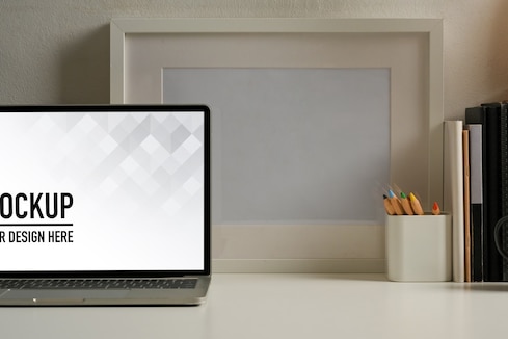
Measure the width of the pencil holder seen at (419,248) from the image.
0.3 feet
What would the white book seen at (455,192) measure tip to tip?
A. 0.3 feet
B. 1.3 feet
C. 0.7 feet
C
